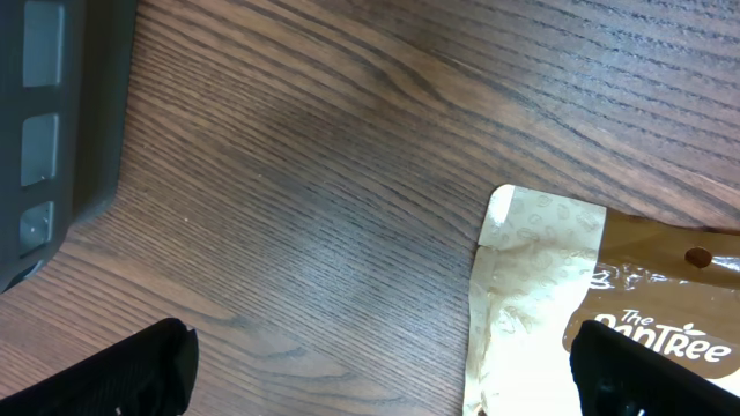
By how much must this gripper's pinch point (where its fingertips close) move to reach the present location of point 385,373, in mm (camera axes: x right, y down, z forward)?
(8, 55, 106)

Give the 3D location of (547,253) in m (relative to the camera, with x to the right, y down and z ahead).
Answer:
(0.069, 0.018, 0.148)

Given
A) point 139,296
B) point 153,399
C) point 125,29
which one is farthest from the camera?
point 139,296

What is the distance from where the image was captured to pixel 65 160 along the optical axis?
0.464 ft

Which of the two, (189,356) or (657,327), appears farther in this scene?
(657,327)

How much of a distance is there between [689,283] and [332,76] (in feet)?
0.524

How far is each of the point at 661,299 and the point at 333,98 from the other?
152mm

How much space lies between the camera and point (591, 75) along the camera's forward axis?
135 millimetres

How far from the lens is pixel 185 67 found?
164mm

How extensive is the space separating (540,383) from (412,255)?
7.7cm

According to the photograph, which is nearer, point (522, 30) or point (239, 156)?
point (522, 30)

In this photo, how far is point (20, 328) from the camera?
0.827ft

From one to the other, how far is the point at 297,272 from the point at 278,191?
0.141 ft

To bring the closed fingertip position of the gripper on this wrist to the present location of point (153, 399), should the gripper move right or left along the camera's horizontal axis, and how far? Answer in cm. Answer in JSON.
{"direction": "left", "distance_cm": 4.7}

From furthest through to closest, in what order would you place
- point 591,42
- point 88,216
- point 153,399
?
point 88,216 → point 591,42 → point 153,399

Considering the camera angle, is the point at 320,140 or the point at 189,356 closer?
the point at 189,356

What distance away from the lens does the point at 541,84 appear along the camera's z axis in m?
0.139

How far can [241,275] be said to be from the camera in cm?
19.7

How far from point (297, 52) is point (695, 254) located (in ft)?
0.576

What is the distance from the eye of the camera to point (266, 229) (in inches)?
7.26

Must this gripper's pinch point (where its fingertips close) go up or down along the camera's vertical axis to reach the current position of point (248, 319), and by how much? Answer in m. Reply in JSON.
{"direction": "down", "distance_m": 0.027}

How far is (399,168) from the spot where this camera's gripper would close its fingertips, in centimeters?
8.4

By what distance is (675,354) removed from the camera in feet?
0.493

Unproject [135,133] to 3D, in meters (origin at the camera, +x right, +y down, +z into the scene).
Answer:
(-0.114, -0.037, 0.180)

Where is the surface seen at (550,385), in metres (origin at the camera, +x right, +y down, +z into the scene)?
(0.077, 0.076, 0.160)

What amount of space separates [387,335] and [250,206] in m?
0.095

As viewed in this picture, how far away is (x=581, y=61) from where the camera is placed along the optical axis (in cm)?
13.4
